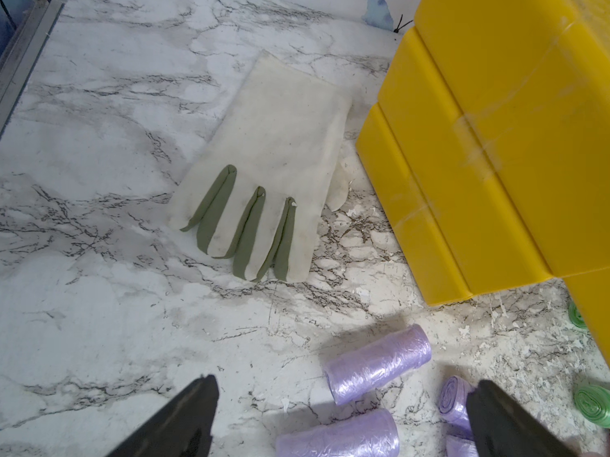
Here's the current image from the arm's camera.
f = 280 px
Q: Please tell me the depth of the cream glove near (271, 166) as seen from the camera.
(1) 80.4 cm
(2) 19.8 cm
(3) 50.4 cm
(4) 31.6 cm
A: 4
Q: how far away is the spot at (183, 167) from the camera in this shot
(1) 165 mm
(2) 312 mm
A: 2
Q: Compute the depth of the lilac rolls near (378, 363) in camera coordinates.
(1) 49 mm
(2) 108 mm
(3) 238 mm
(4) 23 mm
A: 3
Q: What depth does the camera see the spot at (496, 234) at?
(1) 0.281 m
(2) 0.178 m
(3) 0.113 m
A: 2
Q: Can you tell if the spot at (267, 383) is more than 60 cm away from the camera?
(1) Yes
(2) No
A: 2
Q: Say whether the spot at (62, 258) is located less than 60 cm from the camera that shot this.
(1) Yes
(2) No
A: 1
